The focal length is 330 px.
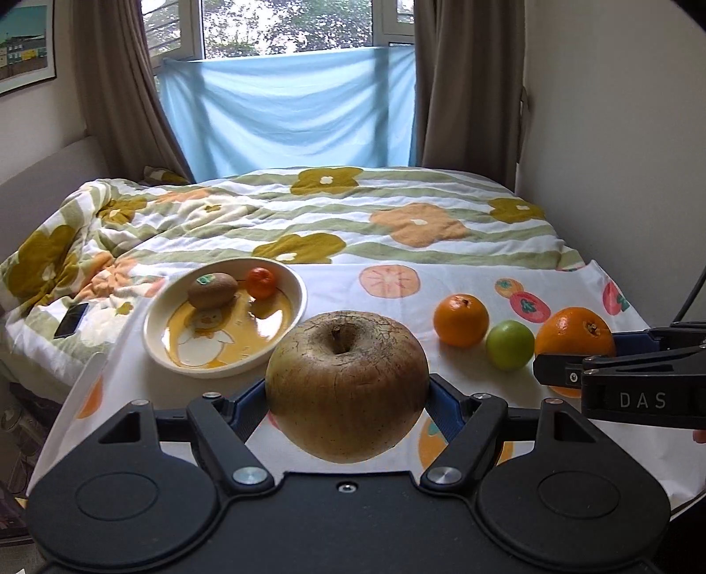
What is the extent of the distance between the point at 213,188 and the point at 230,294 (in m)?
0.967

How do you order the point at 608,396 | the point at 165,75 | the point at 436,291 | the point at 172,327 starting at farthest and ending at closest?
the point at 165,75
the point at 436,291
the point at 172,327
the point at 608,396

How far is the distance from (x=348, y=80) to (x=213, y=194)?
2.740ft

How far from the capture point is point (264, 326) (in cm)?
35.8

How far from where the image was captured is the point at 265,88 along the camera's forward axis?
1.297 meters

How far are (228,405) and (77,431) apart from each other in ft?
0.945

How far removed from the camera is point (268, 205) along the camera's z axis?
1.081m

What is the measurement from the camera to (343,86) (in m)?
1.312

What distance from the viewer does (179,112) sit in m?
1.318

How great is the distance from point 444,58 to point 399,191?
691 millimetres

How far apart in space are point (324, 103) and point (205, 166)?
0.696m

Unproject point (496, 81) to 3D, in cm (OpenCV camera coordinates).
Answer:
(66.8, -100.6, 110.9)

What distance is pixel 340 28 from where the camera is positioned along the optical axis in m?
1.142

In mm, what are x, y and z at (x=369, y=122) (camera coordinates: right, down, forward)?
(108, -896, 1434)

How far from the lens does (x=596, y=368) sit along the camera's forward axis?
4.49 inches

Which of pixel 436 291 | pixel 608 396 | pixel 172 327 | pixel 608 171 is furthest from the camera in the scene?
pixel 608 171

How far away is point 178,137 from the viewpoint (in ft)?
4.602

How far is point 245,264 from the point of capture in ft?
1.375

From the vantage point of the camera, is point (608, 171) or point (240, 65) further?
point (240, 65)

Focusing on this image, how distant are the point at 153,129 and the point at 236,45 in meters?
0.590

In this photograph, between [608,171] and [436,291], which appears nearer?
[436,291]

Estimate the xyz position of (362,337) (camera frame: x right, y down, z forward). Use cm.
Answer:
(0.6, 1.2, 12.9)

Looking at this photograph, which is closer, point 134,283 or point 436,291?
point 436,291
